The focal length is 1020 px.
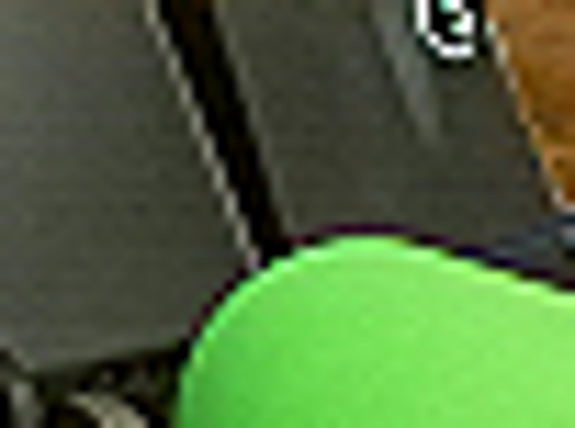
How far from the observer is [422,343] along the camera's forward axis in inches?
6.08

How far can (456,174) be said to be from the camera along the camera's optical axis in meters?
0.671

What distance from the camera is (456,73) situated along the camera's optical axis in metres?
0.699

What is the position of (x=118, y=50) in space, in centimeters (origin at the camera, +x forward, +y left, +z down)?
(59.4, 9.9, -9.6)

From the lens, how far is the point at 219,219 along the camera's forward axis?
1.940 ft

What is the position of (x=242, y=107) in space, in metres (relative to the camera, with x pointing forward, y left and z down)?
(0.589, 0.026, -0.061)

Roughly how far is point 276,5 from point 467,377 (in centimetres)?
50.5

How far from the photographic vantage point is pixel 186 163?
0.592m

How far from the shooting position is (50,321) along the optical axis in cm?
49.8

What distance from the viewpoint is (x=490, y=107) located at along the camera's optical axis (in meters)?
0.709

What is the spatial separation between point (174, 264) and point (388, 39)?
214 mm

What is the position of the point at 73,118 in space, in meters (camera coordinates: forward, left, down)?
(0.558, 0.118, -0.053)

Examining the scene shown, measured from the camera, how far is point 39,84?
1.812ft

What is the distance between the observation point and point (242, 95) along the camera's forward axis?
589 millimetres
